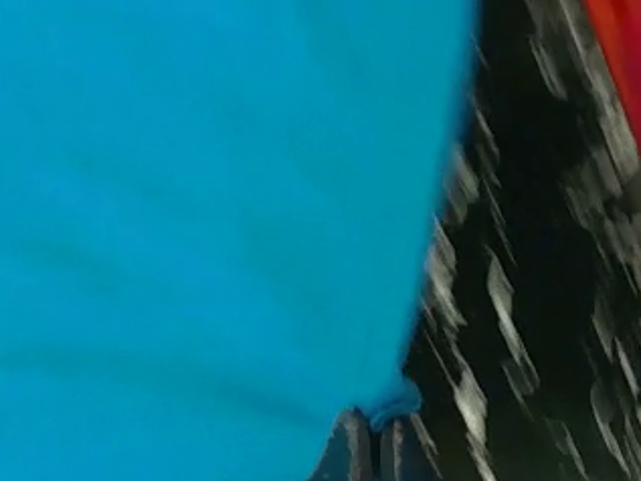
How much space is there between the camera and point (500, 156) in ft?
1.744

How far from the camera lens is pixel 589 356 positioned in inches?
18.17

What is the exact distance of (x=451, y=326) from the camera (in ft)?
1.691

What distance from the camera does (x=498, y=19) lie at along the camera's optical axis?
563 millimetres

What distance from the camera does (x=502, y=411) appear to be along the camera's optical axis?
0.481 metres

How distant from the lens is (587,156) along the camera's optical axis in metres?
0.498

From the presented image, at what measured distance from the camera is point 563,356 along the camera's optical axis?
0.470m

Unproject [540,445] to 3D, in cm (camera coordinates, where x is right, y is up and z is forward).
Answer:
(13.4, -12.4, 46.1)

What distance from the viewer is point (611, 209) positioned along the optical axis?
480 mm

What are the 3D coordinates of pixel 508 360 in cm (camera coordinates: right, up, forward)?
(11.9, -7.6, 48.8)

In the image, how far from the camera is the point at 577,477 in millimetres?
444
